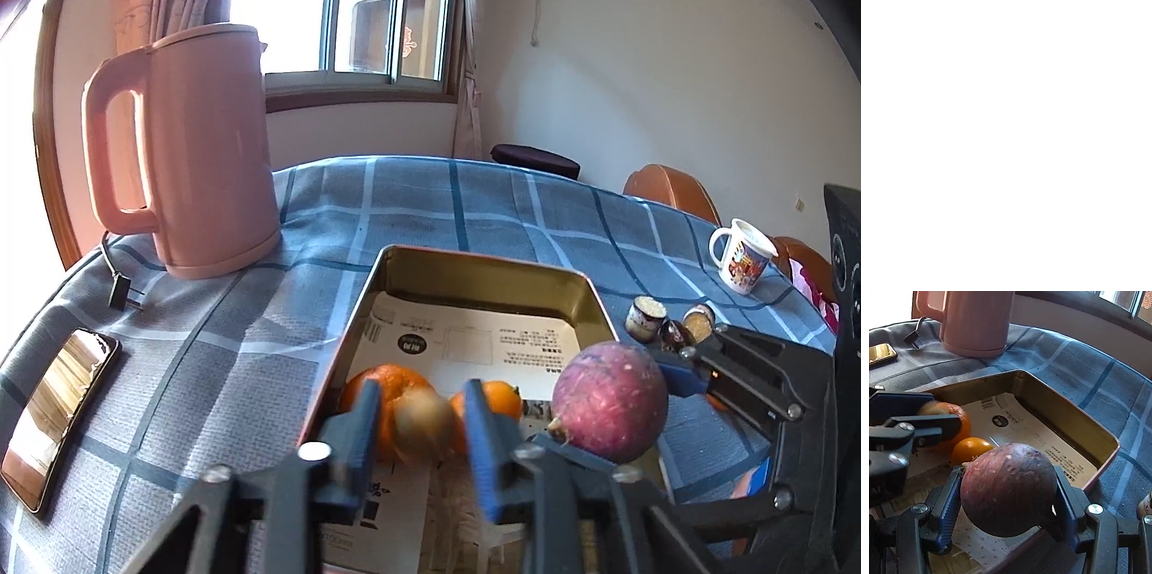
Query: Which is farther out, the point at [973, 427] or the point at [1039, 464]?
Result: The point at [973, 427]
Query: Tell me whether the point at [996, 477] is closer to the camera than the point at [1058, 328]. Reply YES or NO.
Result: YES
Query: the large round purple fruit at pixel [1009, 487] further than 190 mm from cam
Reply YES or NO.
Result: NO
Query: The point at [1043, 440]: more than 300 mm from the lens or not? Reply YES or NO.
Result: NO
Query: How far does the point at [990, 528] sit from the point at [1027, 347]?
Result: Roughly 381 mm
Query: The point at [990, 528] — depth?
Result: Roughly 82 mm
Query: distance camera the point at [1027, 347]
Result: Roughly 388 mm
